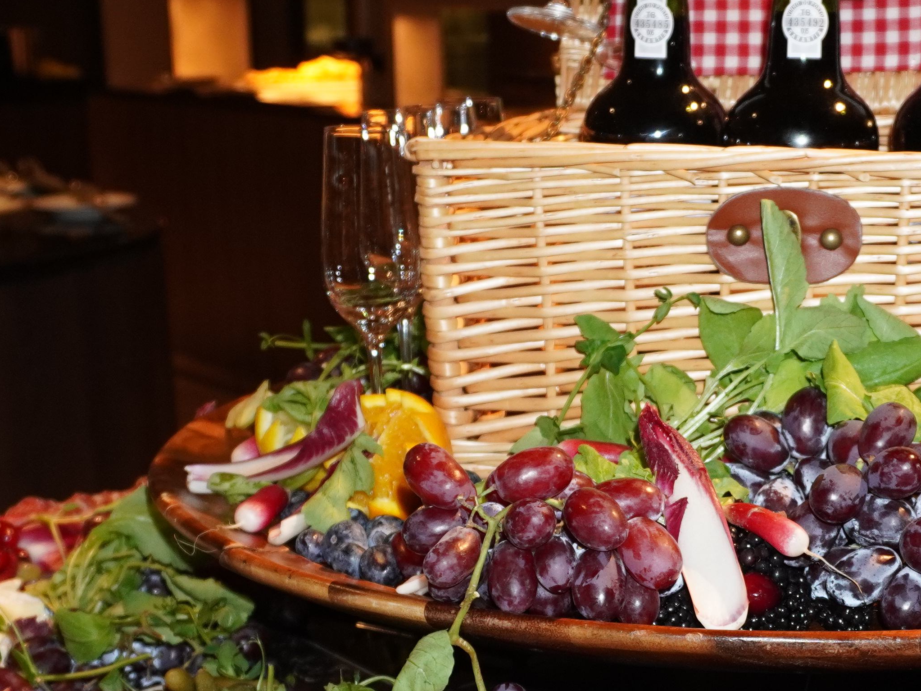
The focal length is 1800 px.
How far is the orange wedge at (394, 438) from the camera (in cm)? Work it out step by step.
Edge pixels: (399, 389), (399, 518)
Physical size: about 6.3 cm
Size in the image = 518 - 389 = 129 px
Distance from the camera = focal length * physical size / size in the image = 1800 * 6.3 / 129 = 87.9 cm
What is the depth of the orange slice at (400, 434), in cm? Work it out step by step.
Edge pixels: (401, 389), (401, 518)
Physical size: about 6.3 cm
Size in the image = 518 - 389 = 129 px
Distance from the camera = focal length * physical size / size in the image = 1800 * 6.3 / 129 = 87.9 cm
